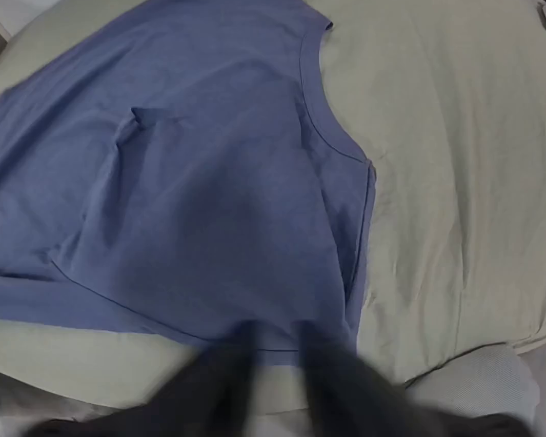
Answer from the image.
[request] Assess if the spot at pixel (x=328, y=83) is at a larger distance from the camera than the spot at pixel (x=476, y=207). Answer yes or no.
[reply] Yes.
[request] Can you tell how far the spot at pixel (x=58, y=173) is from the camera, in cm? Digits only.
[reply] 25
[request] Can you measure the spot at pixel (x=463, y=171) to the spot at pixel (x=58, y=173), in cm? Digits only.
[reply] 37
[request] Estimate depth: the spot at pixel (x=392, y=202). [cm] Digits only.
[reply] 18
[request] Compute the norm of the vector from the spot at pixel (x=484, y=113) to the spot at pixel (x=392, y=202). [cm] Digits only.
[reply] 13
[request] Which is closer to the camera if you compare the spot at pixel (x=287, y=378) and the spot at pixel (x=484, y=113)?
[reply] spot at pixel (x=287, y=378)
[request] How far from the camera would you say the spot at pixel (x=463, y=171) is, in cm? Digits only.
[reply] 18
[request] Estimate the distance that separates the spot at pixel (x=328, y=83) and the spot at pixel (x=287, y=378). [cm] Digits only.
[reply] 23
